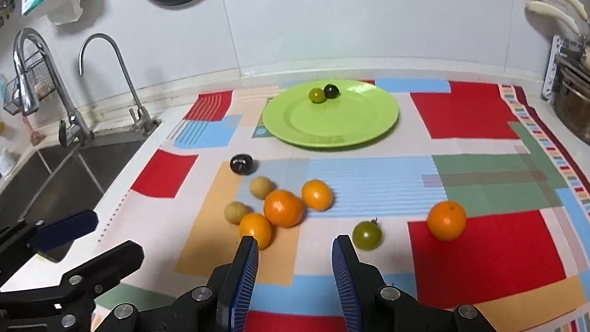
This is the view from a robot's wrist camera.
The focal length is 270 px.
1. What width must the gripper clear to close on the orange tomato at <285, 208>?
4.1 cm.
2. In the actual world, the green tomato at <367, 236> is how far from the orange tomato at <285, 208>?
8.3 cm.
3. Depth reading at the round plate at <364, 110>?
42.7 cm.
